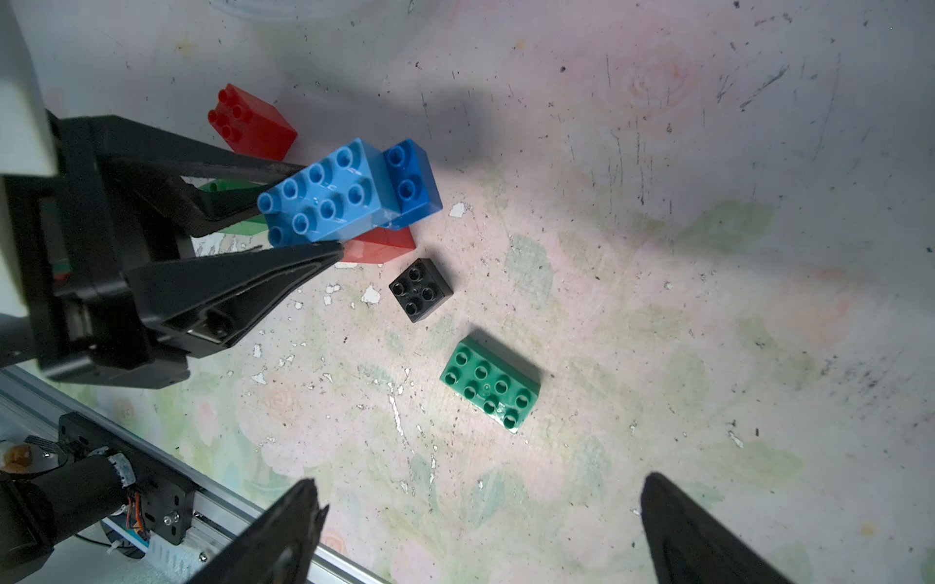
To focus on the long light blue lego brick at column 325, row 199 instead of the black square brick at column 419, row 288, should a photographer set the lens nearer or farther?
nearer

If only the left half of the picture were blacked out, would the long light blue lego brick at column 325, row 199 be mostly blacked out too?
yes

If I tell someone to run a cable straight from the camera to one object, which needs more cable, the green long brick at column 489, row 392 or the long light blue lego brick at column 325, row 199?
the green long brick

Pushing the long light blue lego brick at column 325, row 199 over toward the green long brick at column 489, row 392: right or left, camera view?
right

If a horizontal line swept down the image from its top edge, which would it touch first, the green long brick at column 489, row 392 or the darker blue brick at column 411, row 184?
the darker blue brick

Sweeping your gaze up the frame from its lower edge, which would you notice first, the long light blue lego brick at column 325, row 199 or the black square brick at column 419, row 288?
the black square brick

